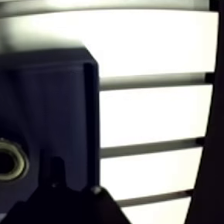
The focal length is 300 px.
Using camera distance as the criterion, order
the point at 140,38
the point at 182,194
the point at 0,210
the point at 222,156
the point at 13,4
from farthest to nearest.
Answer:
the point at 222,156, the point at 182,194, the point at 0,210, the point at 140,38, the point at 13,4

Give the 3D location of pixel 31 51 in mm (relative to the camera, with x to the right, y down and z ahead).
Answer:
(-45, -34, 161)

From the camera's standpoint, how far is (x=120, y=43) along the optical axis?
0.173m

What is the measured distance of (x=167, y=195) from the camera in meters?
0.240

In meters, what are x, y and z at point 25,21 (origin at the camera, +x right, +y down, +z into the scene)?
(-0.046, -0.051, 0.155)

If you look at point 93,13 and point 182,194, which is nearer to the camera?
point 93,13

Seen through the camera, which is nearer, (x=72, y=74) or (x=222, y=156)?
(x=72, y=74)

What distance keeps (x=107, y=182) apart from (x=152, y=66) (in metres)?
0.090

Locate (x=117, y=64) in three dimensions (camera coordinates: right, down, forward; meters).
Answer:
(0.003, -0.029, 0.178)

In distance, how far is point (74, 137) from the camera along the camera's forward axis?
0.185 meters

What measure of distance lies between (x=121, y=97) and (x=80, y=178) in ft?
0.203

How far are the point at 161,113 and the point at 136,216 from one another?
94 millimetres

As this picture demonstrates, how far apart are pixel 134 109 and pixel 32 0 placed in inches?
3.67

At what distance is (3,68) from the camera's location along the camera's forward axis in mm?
140

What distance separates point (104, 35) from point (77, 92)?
37 millimetres

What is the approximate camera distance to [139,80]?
19.0 centimetres

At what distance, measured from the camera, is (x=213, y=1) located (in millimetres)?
180

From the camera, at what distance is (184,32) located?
0.589ft

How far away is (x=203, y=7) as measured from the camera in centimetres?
18.3

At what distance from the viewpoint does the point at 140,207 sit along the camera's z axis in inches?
9.19

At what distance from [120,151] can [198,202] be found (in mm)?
1573

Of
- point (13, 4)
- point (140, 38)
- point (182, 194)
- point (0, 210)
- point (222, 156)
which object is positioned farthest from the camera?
point (222, 156)

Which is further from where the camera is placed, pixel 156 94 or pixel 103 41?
pixel 156 94
